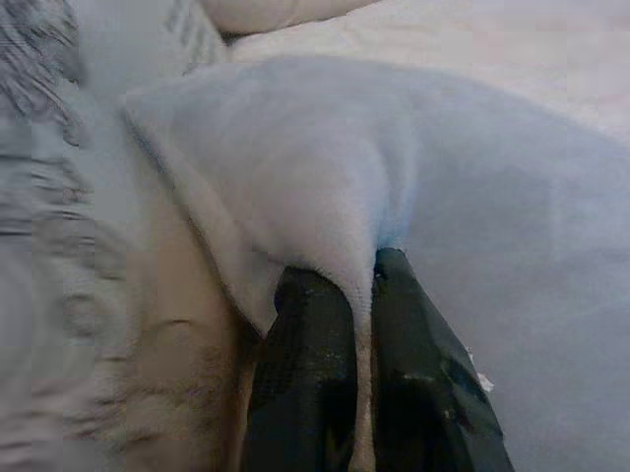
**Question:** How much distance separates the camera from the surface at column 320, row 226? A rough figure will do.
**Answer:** 0.08 m.

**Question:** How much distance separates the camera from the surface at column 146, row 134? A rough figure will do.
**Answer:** 0.19 m.

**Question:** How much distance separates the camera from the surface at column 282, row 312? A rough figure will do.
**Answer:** 0.07 m.

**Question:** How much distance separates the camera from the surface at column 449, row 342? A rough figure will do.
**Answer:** 0.06 m.

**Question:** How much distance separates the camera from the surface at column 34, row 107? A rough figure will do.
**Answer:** 0.15 m.

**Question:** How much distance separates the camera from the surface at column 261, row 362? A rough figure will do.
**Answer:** 0.06 m.

